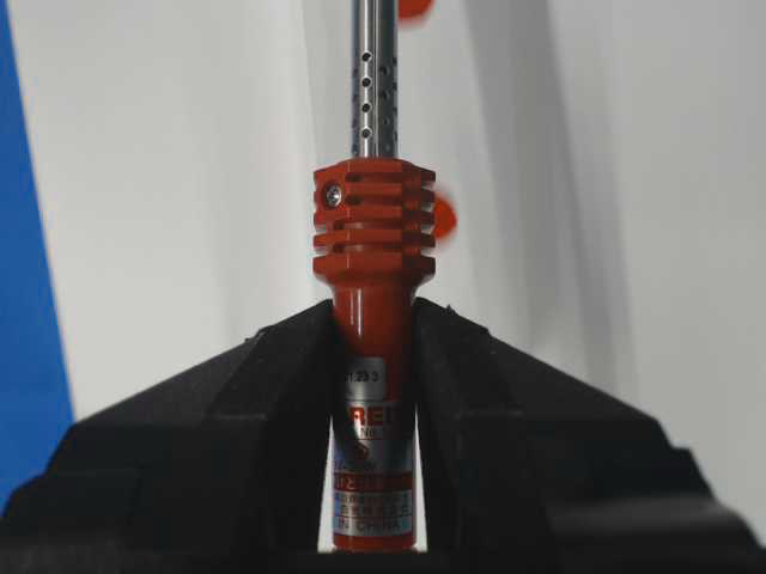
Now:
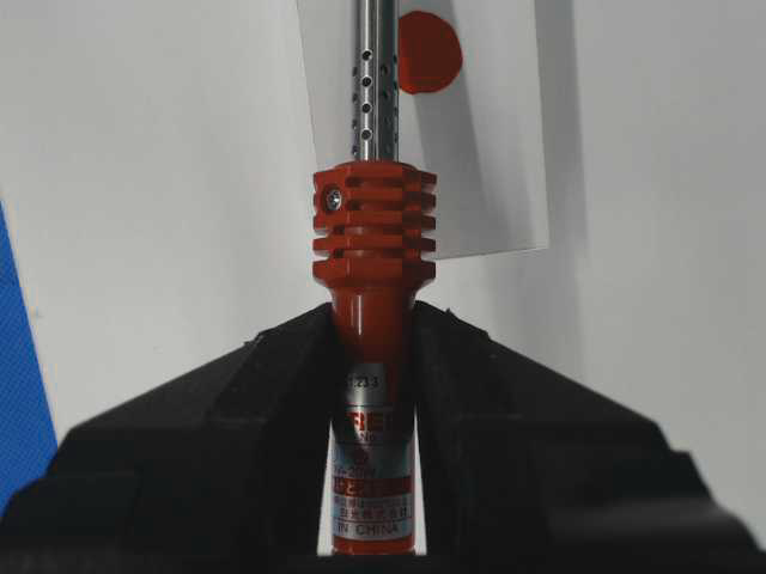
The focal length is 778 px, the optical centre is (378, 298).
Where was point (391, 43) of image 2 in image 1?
moved
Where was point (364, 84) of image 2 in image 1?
moved
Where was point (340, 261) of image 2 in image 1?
moved
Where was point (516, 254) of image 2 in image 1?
hidden
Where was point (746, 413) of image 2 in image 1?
hidden
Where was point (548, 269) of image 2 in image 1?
hidden
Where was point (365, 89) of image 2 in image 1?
moved
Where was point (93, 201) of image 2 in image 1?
[137, 336]
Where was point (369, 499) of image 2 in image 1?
moved
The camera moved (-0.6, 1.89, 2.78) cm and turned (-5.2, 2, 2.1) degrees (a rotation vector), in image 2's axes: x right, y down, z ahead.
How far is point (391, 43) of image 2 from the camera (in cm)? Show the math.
Match in image 1: it moved, so can't triangulate
Depth: about 15.6 cm
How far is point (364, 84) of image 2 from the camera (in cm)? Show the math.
Match in image 1: it moved, so can't triangulate
Depth: about 15.4 cm
